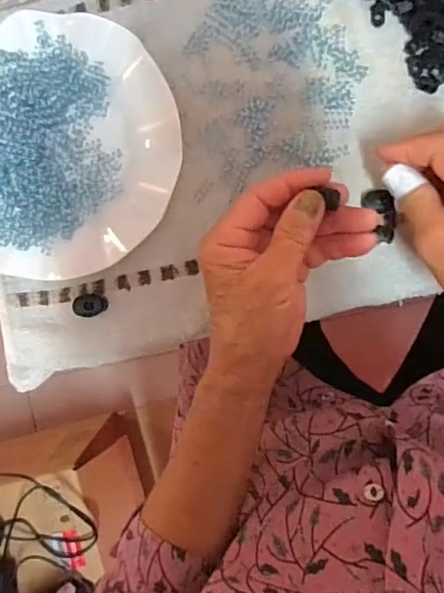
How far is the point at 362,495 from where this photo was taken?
34.6cm

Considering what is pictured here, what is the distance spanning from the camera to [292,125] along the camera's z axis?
37.7 cm

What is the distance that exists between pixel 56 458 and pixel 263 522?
441 mm

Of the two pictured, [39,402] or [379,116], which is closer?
[379,116]

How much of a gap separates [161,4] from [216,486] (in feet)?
1.124

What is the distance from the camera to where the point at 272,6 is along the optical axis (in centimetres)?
37.2

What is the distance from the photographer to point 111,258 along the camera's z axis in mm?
373

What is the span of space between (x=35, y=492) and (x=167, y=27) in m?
0.584

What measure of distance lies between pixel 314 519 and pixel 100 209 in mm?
257

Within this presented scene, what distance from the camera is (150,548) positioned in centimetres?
36.3

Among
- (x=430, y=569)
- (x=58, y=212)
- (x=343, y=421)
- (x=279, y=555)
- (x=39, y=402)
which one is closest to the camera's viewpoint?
(x=430, y=569)

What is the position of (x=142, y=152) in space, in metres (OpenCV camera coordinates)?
(-0.058, -0.105, 0.378)

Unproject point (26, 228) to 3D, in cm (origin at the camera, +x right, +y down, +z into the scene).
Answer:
(-14.1, -4.9, 37.5)

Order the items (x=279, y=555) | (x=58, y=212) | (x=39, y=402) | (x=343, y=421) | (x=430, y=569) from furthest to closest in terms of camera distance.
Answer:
(x=39, y=402) → (x=343, y=421) → (x=58, y=212) → (x=279, y=555) → (x=430, y=569)

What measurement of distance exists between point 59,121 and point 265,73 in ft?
0.501

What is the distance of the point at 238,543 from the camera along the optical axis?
1.173 feet

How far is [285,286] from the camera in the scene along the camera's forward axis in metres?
0.307

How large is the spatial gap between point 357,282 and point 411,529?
0.164m

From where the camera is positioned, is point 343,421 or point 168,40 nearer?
point 168,40

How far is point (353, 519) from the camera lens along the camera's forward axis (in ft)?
1.116

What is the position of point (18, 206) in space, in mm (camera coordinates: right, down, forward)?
(-144, -64, 370)

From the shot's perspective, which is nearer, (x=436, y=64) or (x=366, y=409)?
(x=436, y=64)

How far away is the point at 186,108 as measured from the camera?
37.9 centimetres
